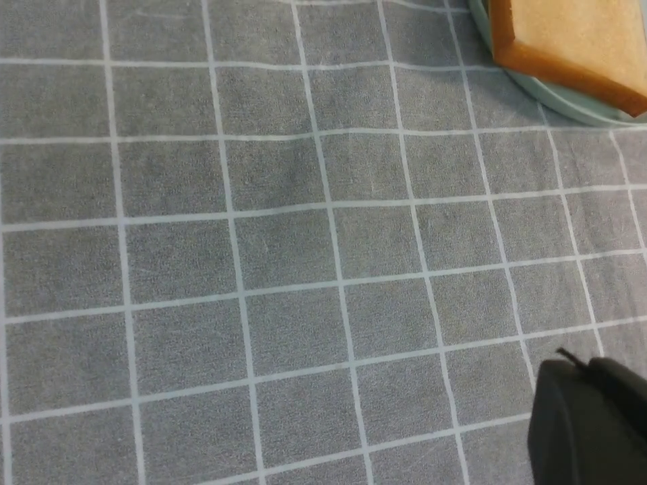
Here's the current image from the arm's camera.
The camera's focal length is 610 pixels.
camera-to-point at (x=391, y=224) distance: 32 centimeters
camera-to-grey coffee table at (x=175, y=269) distance: 27 centimeters
depth reading for the point at (x=227, y=356): 27 centimeters
viewer distance to the point at (x=311, y=99): 32 centimeters
estimated depth of the point at (x=180, y=428): 25 centimeters
camera-to-point at (x=82, y=277) distance: 26 centimeters
